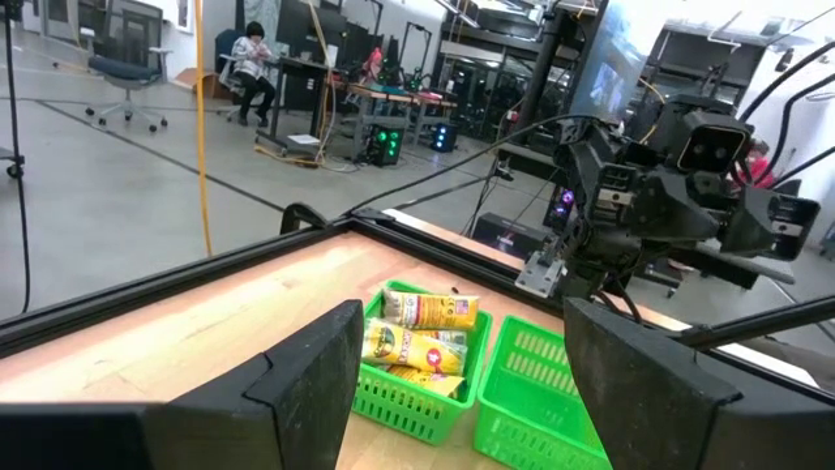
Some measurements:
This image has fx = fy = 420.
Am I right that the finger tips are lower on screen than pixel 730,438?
No.

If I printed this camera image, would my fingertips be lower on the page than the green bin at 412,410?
No.

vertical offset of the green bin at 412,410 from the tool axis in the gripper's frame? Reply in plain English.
The TCP, moving up or down in the end effector's frame to center on the green bin at 412,410, needs to go 17.6 cm down.

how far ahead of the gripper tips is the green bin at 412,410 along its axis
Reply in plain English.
The approach-axis offset between the TCP and the green bin at 412,410 is 16.0 cm.

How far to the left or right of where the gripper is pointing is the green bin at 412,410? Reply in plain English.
Centering the tool tip on the green bin at 412,410 calls for a sideways translation of 1.7 cm left.

